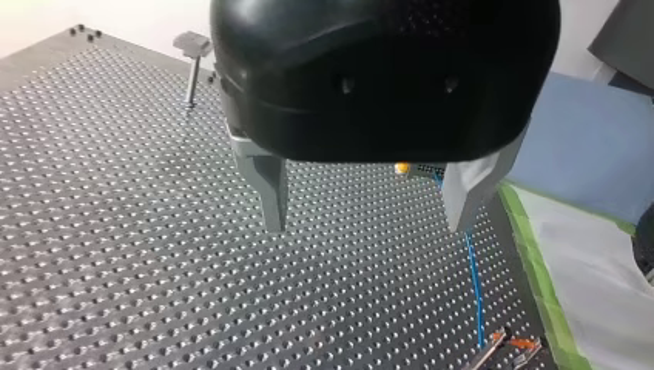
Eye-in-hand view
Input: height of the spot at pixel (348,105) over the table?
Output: 32.2 cm
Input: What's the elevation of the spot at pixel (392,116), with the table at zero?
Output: 32.2 cm
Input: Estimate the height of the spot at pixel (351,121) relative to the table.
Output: 31.9 cm
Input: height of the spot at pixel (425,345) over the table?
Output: 0.0 cm
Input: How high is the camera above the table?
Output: 35.3 cm
